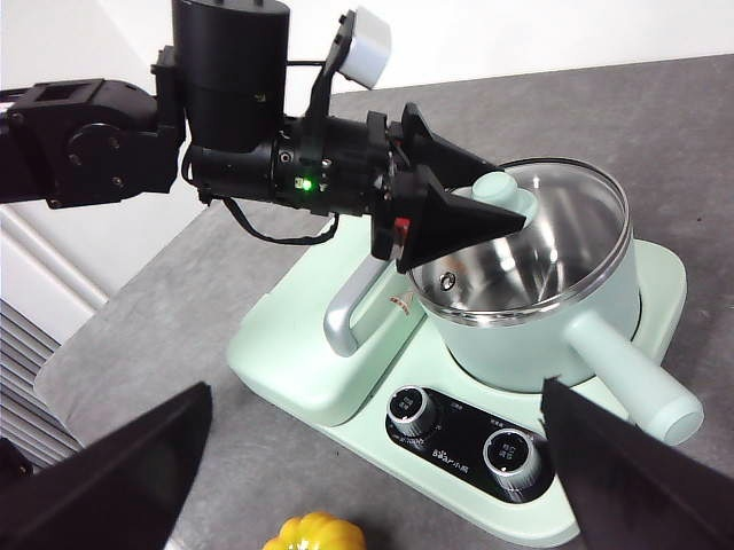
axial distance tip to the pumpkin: 17.7 centimetres
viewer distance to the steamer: 31.5 centimetres
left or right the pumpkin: left
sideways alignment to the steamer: right: 9.9 centimetres
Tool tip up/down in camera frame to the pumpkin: down
